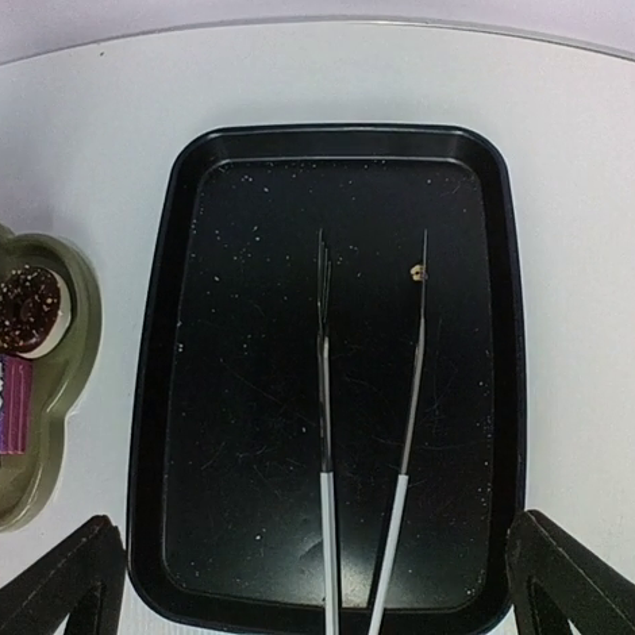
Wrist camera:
- Side offset from my fingertips to the tray @ <234, 433> in inches? Positive means right.
= -2.0
- How far forward, along the gripper's axis, is the tray @ <234, 433> from the tips of the jaws in inches?
= 6.4
